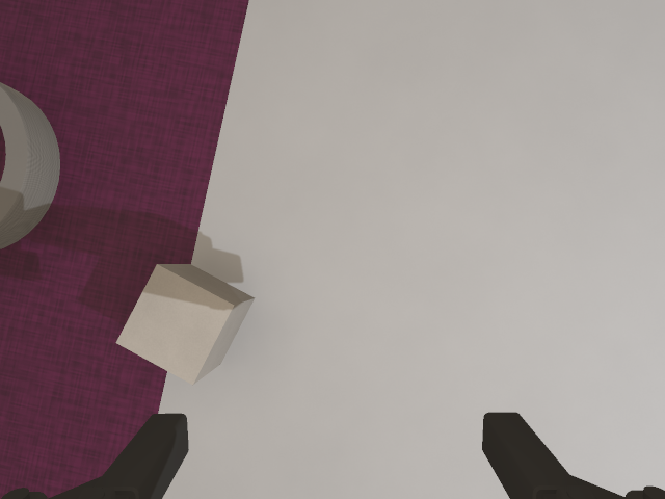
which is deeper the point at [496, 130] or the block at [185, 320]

The point at [496, 130]

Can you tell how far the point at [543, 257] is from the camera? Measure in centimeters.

22.3cm

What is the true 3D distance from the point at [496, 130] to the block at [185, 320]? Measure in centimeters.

18.6cm

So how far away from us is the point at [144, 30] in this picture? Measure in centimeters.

23.7cm

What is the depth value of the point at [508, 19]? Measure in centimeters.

22.8cm

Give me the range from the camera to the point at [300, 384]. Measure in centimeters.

22.6cm

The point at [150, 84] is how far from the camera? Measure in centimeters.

23.6cm

